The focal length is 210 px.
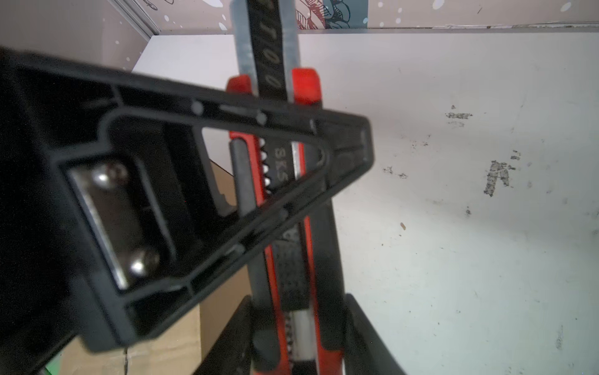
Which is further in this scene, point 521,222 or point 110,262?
point 521,222

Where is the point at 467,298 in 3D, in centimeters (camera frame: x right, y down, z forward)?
(18.8, 11.9, 23.4)

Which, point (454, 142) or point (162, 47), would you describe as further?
point (162, 47)

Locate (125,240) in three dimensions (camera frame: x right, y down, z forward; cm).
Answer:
(-4.3, 1.3, 5.2)

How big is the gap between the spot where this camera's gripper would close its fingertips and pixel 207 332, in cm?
9.1

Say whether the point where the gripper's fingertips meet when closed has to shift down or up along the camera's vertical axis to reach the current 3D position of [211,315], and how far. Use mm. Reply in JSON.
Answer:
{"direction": "down", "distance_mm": 38}

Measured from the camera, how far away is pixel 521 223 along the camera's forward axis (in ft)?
0.788

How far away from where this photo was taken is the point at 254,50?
0.063 metres

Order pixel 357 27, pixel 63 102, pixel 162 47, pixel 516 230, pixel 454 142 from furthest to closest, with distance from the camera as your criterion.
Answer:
1. pixel 162 47
2. pixel 357 27
3. pixel 454 142
4. pixel 516 230
5. pixel 63 102

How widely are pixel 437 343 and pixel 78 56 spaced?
0.894 m

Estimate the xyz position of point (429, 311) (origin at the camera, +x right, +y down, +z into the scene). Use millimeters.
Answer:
(150, 136, 240)

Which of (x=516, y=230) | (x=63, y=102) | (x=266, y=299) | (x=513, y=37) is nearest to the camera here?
(x=63, y=102)

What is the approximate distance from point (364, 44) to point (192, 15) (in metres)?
0.464

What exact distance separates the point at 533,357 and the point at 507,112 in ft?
0.871

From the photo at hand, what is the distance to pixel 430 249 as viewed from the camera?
0.258 m

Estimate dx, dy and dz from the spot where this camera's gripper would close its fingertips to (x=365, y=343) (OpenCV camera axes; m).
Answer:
(0.022, -0.004, -0.029)

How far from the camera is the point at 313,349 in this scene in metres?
0.085

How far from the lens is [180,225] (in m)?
0.061

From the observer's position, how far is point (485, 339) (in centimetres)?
21.9

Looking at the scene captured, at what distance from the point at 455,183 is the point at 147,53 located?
0.780m

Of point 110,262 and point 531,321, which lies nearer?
point 110,262

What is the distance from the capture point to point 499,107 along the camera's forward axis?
28.5 cm

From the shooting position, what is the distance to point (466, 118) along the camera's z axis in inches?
11.53

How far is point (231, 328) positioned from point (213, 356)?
1.1 cm

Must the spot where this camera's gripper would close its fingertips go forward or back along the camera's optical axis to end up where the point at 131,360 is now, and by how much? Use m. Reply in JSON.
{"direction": "forward", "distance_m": 0.055}

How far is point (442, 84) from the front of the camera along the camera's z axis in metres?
0.318

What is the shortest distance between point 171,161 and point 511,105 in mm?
402
